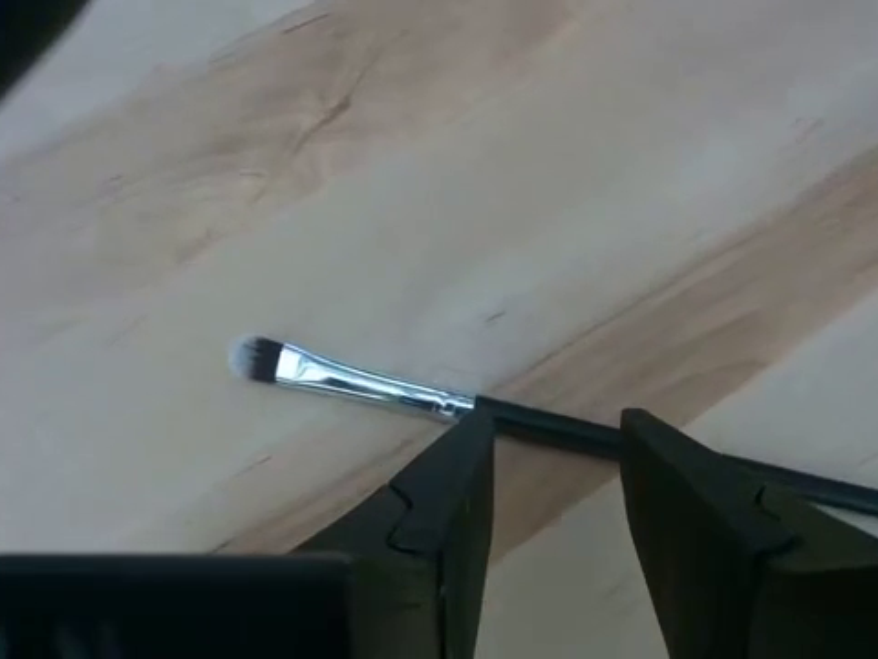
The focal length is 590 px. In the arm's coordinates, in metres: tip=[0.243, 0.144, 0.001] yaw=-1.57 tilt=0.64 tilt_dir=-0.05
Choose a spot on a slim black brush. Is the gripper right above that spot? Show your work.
Slim black brush: at (547, 425)
Spot straight below the gripper: (554, 446)
Offset right in the image ≈ -0.002 m
Offset up in the image ≈ 0.004 m
Image right, in the arm's axes = (cos(yaw), sin(yaw)) = (cos(-1.57), sin(-1.57)) = (0.001, -1.000)
Image up, in the arm's axes = (-sin(yaw), cos(yaw)) = (1.000, 0.001)
Move = offset right * image right + offset up * image up = -0.002 * (0.001, -1.000) + 0.004 * (1.000, 0.001) = (0.004, 0.002) m
New position = tip + move = (0.243, 0.144) + (0.004, 0.002) = (0.247, 0.146) m
Length of the move = sqrt(0.004^2 + 0.002^2) = 0.004 m
Lined up (within 0.02 m)? 0.004 < 0.02, so yes
